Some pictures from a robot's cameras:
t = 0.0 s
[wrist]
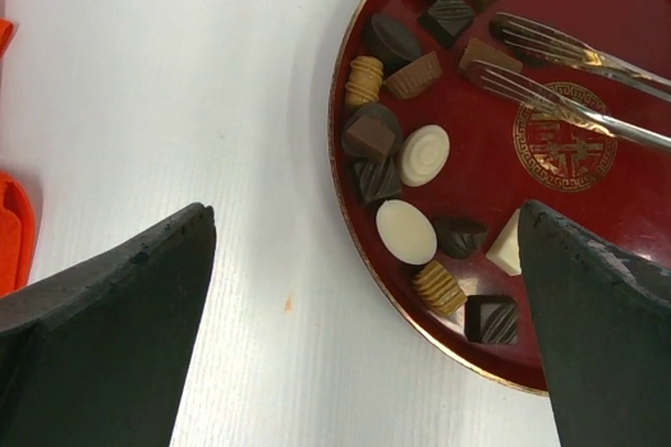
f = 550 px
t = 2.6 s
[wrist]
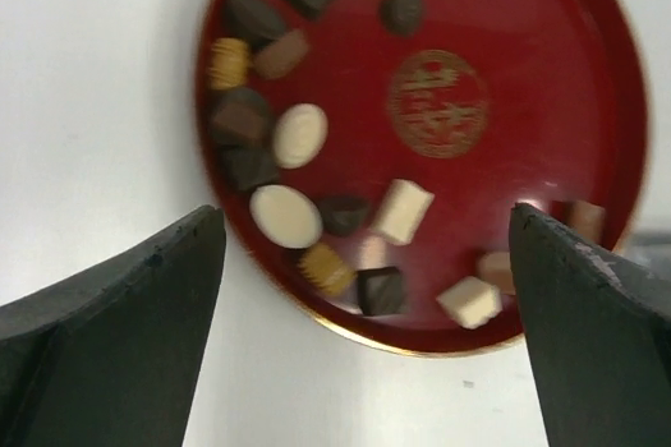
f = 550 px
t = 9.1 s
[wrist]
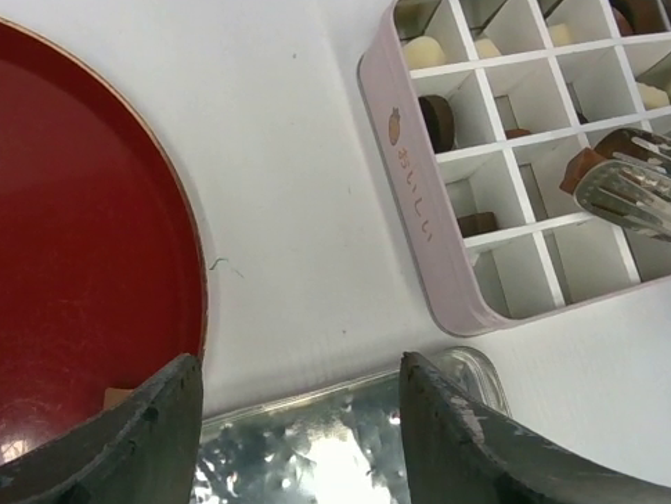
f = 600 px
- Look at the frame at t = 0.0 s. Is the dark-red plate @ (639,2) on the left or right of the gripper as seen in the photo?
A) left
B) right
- B
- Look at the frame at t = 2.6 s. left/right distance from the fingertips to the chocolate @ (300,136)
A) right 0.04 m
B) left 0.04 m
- B
